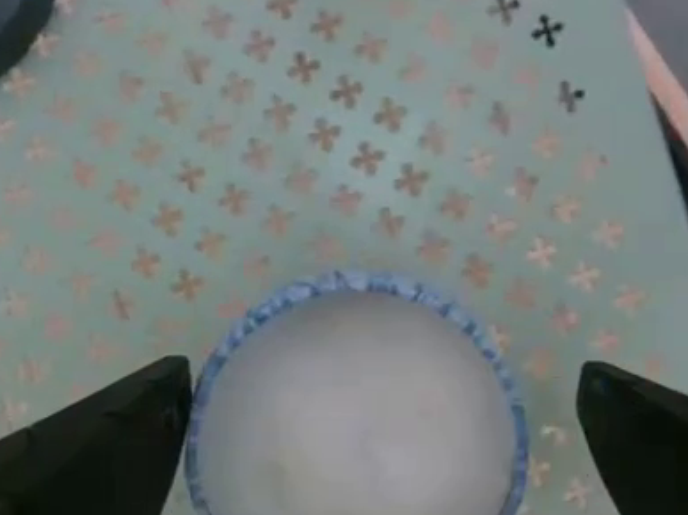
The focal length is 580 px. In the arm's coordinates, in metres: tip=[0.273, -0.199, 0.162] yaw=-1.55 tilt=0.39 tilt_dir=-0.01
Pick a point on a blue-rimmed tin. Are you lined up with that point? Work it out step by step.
Blue-rimmed tin: pixel (356, 434)
Spot straight below the gripper: (386, 380)
Error right in the image ~ -0.006 m
Error up in the image ~ -0.011 m
Image right, in the arm's axes = (cos(yaw), sin(yaw)) = (cos(-1.55), sin(-1.55)) = (0.021, -1.000)
Image up, in the arm's axes = (-sin(yaw), cos(yaw)) = (1.000, 0.021)
Move = error right * image right + error up * image up = -0.006 * (0.021, -1.000) + (-0.011) * (1.000, 0.021) = (-0.011, 0.006) m
New position = tip + move = (0.273, -0.199) + (-0.011, 0.006) = (0.262, -0.193) m
Length of the move = sqrt((-0.011)**2 + 0.006**2) = 0.013 m
Lined up (within 0.02 m)? 0.013 < 0.02, so yes
